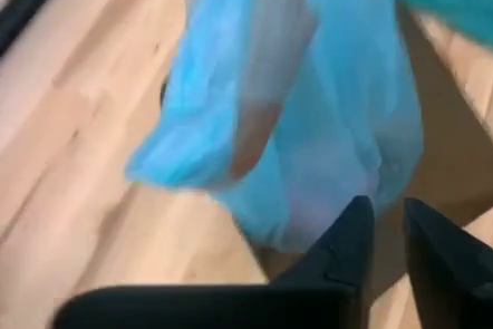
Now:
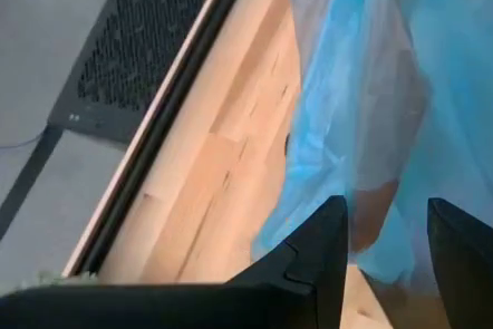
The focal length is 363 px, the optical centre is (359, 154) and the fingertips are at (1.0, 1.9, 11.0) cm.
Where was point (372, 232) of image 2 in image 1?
[249, 161]
